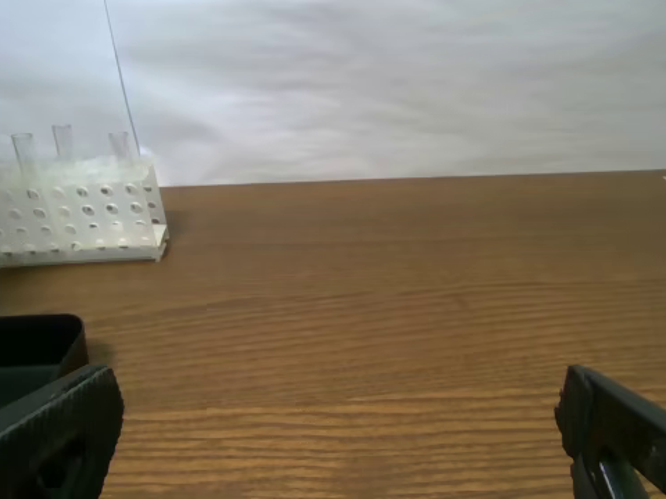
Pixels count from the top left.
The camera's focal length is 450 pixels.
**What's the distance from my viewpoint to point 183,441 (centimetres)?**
The depth is 28.3 centimetres.

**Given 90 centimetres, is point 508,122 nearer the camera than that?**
yes

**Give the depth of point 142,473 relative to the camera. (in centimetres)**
I'd estimate 26.5 centimetres.

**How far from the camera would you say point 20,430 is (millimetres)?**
It's about 71 millimetres away.

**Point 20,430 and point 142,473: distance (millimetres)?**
That's roughly 229 millimetres.

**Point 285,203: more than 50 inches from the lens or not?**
no

